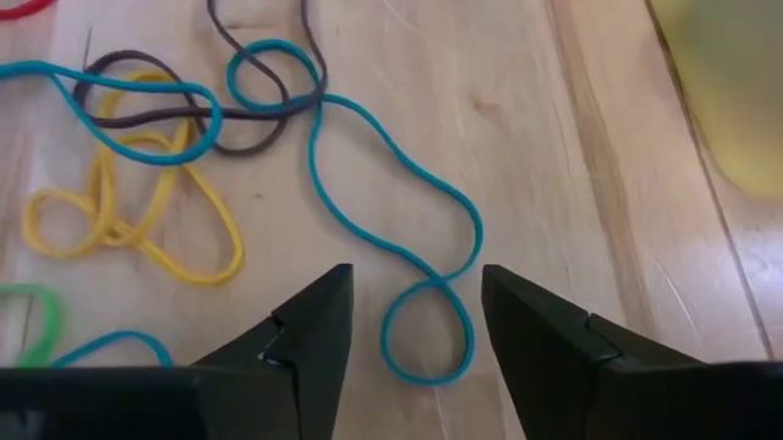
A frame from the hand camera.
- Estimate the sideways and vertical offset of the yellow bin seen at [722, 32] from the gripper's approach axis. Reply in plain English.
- Move the gripper 100 millimetres to the right and 67 millimetres up.
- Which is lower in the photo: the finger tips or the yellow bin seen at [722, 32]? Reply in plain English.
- The finger tips are lower in the photo.
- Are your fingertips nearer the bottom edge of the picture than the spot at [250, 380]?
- No.
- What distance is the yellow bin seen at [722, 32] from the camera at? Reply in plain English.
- Around 131 millimetres.
